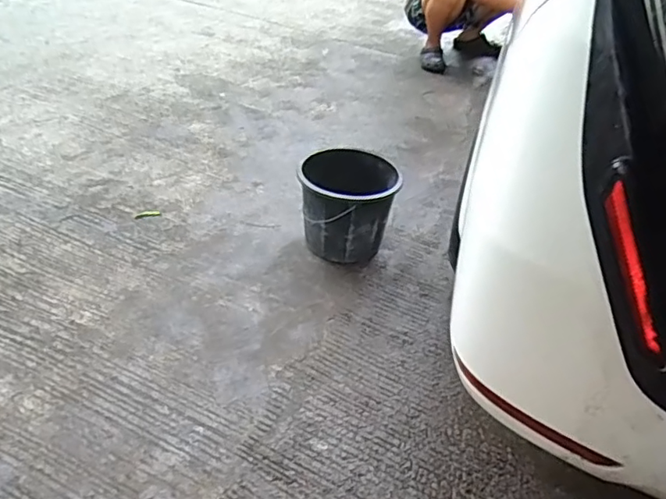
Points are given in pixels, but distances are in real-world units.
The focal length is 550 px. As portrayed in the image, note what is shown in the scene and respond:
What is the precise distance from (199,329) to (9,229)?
2.162 feet

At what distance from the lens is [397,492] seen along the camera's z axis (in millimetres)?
1000

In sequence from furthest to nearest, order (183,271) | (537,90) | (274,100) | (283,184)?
(274,100), (283,184), (183,271), (537,90)

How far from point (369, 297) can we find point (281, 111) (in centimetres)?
106.4

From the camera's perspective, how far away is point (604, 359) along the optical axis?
21.15 inches

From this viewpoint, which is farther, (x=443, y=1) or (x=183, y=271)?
(x=443, y=1)

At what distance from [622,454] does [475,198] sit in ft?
1.056

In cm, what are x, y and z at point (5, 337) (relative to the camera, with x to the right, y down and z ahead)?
(-70.2, 19.0, 120.9)

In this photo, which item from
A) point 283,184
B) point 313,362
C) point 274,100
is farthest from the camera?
point 274,100

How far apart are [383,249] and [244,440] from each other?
681 mm

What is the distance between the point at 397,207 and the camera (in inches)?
68.40

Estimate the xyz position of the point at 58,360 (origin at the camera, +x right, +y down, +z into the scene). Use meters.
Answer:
(-0.567, 0.230, 1.165)

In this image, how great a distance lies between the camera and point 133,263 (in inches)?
56.31

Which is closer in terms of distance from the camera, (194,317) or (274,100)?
(194,317)

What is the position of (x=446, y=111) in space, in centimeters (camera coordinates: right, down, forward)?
(47.4, -57.3, 228.3)

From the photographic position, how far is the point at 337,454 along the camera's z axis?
104.3cm

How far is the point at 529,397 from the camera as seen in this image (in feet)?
2.076

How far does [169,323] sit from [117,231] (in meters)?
0.394

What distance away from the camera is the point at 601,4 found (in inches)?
17.23

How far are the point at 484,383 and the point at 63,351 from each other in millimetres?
915

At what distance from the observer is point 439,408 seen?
3.765 ft

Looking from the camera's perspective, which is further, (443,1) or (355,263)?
(443,1)

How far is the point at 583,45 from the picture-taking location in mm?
451
